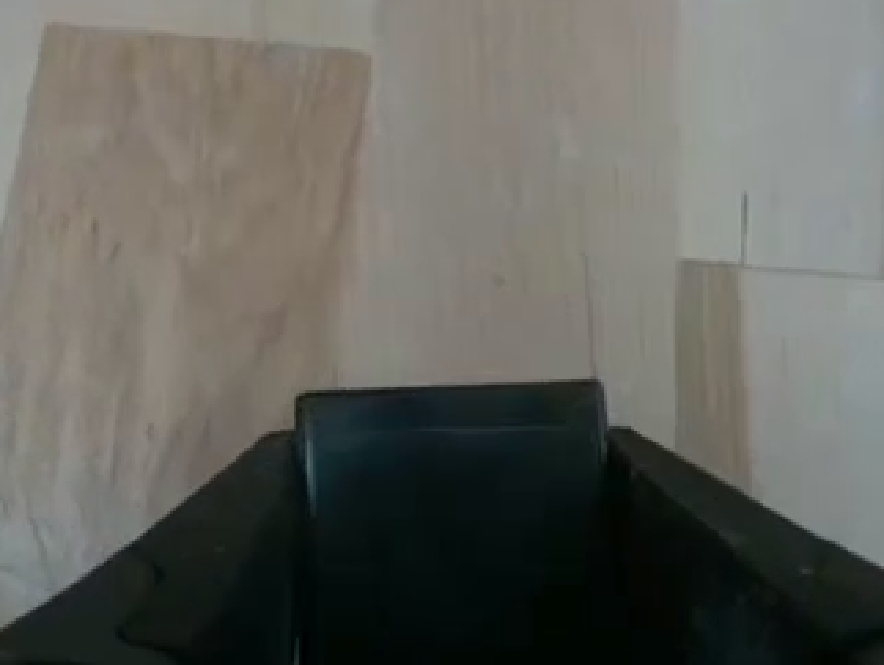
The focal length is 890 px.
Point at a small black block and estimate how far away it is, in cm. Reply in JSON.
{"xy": [448, 515], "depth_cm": 9.0}
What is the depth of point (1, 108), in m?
0.116
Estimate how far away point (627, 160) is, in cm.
11.6
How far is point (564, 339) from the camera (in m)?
0.111
